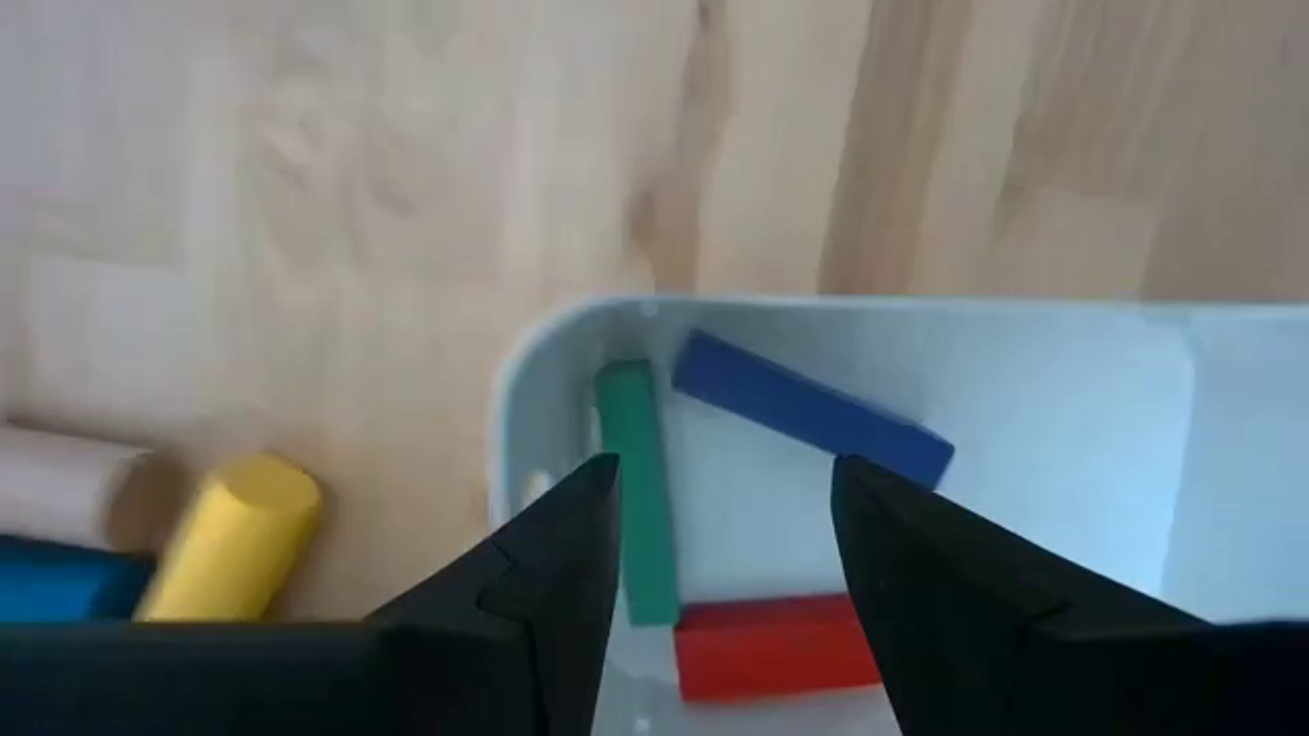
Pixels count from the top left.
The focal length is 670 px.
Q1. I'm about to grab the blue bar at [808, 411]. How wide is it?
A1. 0.017 meters

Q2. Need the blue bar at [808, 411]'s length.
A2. 0.086 meters

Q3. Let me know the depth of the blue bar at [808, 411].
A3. 0.194 meters

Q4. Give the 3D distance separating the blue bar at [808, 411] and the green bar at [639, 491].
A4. 0.055 meters

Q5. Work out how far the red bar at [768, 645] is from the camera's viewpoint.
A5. 0.197 meters

